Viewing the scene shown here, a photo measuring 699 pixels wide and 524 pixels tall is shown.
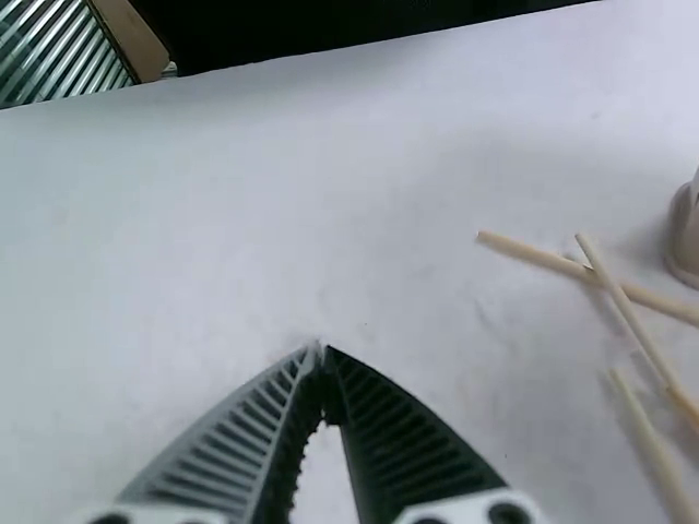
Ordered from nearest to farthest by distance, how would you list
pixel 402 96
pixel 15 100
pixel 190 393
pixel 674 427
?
pixel 674 427 < pixel 190 393 < pixel 402 96 < pixel 15 100

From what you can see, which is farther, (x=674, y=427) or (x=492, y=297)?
(x=492, y=297)

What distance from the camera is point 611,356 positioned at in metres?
0.207

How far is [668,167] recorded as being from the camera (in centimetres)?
27.0

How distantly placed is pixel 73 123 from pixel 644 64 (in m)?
0.453

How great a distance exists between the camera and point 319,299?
0.832 feet

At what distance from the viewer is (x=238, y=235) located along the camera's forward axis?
0.976 ft

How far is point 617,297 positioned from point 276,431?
18.5 cm

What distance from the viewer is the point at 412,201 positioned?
0.289 meters

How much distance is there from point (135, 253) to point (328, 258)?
12.4 centimetres

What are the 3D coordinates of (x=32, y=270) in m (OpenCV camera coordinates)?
(-0.201, 0.005, 0.312)

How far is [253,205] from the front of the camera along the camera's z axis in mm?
313

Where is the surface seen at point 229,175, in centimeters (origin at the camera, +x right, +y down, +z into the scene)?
(-8.4, -6.1, 34.0)

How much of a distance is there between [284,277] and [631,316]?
0.168 meters

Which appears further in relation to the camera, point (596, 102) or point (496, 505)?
point (596, 102)

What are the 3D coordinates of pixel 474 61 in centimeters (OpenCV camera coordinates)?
(9.4, -15.4, 37.9)

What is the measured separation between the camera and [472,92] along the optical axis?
35.1 cm

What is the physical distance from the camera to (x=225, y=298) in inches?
10.47

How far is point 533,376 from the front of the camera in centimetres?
20.7

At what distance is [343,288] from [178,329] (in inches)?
3.49

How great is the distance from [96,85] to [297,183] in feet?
2.678

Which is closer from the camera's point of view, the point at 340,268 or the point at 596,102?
the point at 340,268

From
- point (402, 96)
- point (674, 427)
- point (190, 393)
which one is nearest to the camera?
point (674, 427)
